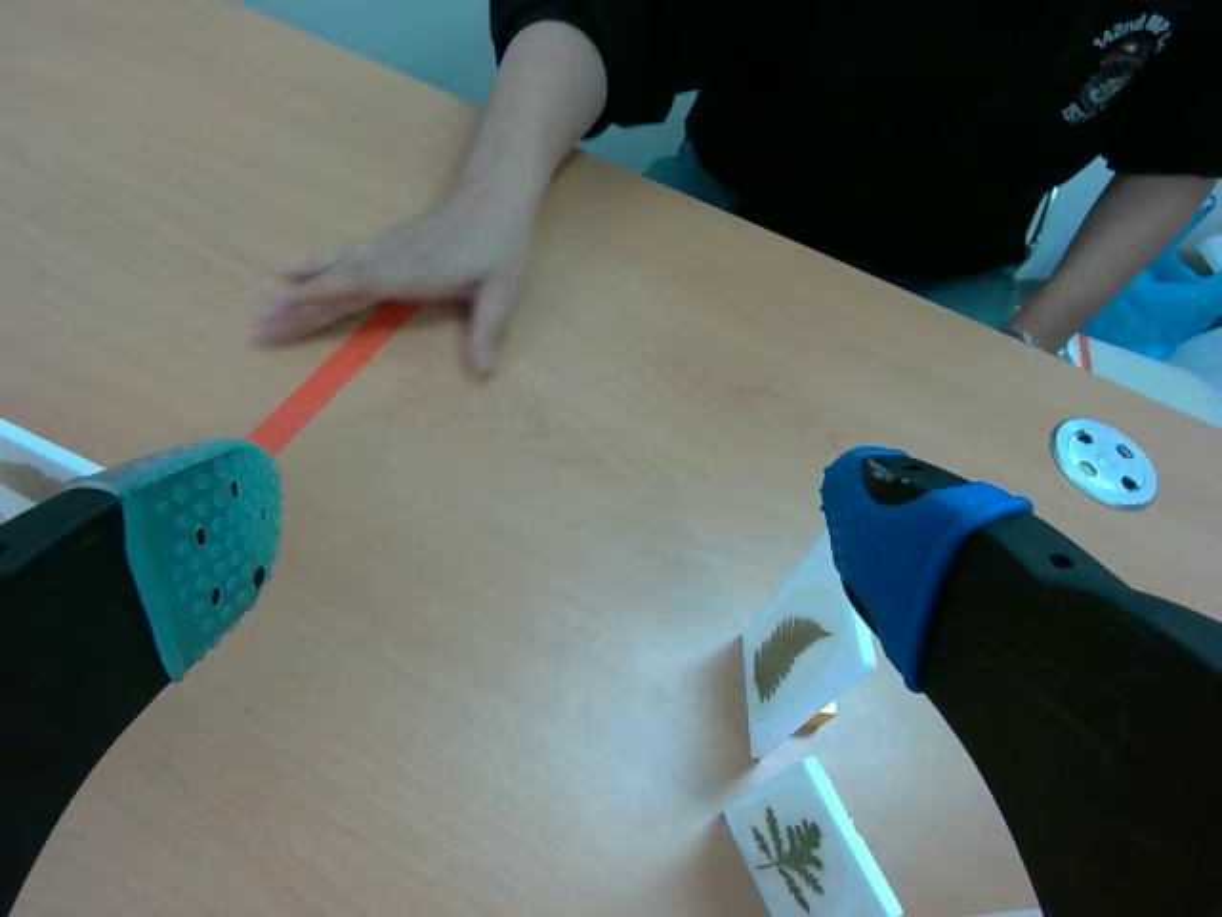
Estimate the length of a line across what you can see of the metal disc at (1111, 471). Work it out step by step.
Actual size ≈ 7.6 cm
Opposite edges: (1063, 422), (1145, 505)
Apparent size = √((1145 − 1063)² + (505 − 422)²) = 117 px
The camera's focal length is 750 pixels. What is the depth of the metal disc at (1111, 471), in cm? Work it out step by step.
Distance from the camera = focal length × actual size ÷ apparent size = 750 × 7.6 ÷ 117 = 48.7 cm
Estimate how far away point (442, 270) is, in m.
0.452
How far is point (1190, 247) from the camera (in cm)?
168.5
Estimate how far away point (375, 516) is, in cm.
38.9
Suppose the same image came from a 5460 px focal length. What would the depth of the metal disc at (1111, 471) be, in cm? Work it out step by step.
Distance from the camera = focal length × actual size ÷ apparent size = 5460 × 7.6 ÷ 117 = 354.7 cm
